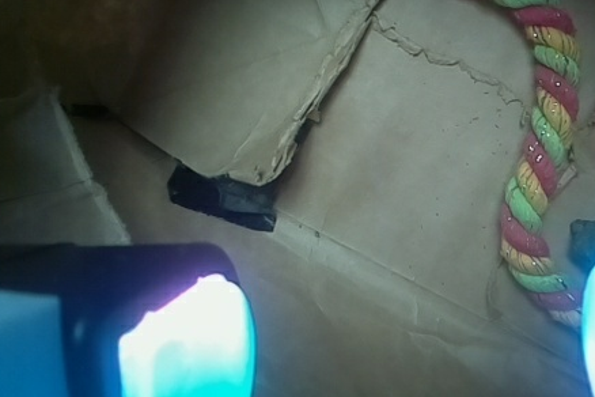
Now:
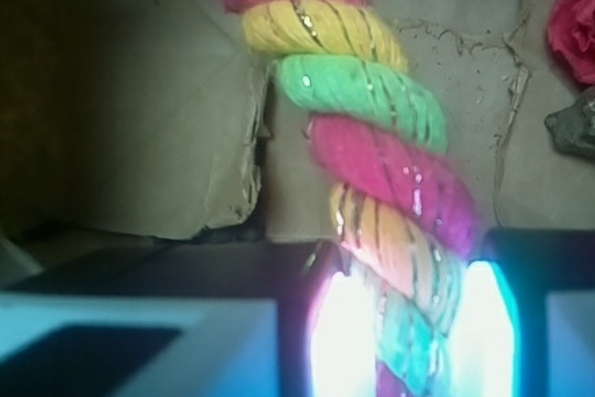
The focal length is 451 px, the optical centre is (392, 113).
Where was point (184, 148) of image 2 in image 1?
[240, 98]
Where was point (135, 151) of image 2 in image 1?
[199, 81]
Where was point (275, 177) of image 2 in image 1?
[305, 159]
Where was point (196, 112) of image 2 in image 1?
[266, 71]
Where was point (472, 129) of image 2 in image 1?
[499, 200]
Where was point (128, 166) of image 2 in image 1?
[187, 91]
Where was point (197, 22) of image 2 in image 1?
out of view
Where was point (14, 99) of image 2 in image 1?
out of view
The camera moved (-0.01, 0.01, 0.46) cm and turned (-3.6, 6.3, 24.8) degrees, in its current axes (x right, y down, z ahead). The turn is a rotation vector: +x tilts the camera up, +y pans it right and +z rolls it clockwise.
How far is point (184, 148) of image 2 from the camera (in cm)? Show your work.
Same point in image 1: (240, 98)
Lens distortion: small
Corrected for the turn = (240, 98) rotated by (3.6, -6.3, -24.8) degrees = (186, 148)
Disparity in x = 186 - 184 = 2 px, too small to triangulate
Depth ≈ 17.9 cm
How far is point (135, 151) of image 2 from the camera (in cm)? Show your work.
Same point in image 1: (199, 81)
Lens distortion: too large to triangulate
Depth ≈ 17.8 cm
